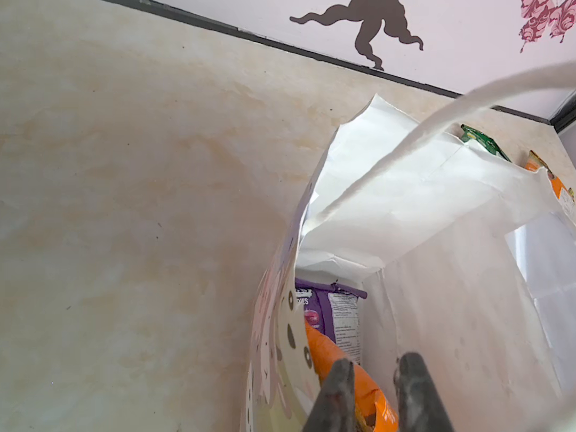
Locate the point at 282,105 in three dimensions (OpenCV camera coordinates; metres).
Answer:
(-0.004, -0.147, 0.510)

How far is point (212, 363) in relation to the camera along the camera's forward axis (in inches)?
13.89

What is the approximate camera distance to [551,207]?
0.182 m

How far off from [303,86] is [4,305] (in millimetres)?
396

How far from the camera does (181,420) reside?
0.331 meters

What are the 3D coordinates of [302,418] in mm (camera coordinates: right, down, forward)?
(6, 55, 113)

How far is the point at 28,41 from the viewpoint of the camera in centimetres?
44.0

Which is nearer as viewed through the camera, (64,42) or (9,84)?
(9,84)

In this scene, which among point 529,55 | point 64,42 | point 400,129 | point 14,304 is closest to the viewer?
point 400,129

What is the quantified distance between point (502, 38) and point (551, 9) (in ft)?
0.322

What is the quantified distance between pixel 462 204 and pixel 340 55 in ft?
1.601

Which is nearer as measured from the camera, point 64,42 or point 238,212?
point 238,212

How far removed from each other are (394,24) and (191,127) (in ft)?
1.265

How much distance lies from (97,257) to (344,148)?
0.920 feet

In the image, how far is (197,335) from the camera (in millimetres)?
360

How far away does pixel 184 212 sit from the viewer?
0.405 metres

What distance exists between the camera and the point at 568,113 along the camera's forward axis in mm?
775

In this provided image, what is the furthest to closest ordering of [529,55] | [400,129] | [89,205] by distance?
[529,55] → [89,205] → [400,129]

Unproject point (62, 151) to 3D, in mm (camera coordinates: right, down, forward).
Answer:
(-208, -61, 399)

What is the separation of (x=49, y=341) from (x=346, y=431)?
1.062ft

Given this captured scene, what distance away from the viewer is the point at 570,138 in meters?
0.788

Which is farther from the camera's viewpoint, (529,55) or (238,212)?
(529,55)

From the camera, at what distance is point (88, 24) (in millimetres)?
472
